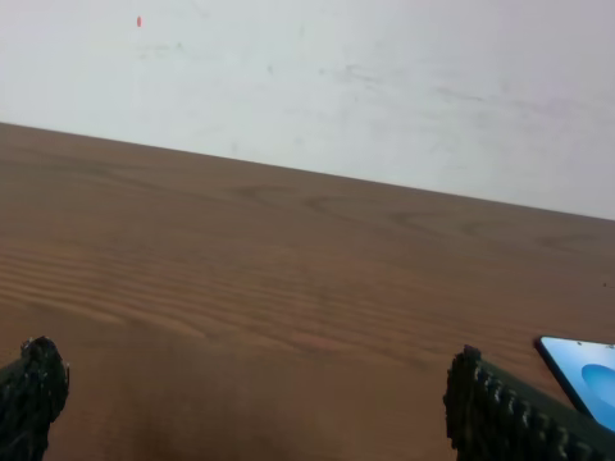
**State the distance between the gripper fingertips and the phone located at <613, 392>. In cm, please. Return JSON.**
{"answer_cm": 37.0}

